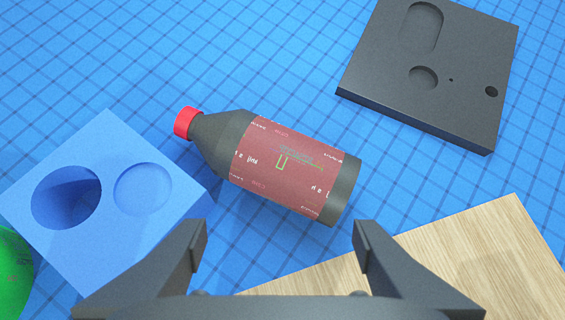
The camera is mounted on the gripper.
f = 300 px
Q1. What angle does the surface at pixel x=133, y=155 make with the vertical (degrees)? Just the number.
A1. 90

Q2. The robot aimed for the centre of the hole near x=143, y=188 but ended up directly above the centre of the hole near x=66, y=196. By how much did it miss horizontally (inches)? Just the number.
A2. 2.1

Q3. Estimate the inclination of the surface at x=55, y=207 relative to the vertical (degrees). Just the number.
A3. 0

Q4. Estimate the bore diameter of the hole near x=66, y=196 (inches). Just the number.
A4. 1.9

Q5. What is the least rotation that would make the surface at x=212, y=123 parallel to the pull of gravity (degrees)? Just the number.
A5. 59

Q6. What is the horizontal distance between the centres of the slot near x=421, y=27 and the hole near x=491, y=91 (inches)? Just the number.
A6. 4.3

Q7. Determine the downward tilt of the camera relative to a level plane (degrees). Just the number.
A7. 68

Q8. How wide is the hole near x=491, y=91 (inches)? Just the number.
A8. 0.6

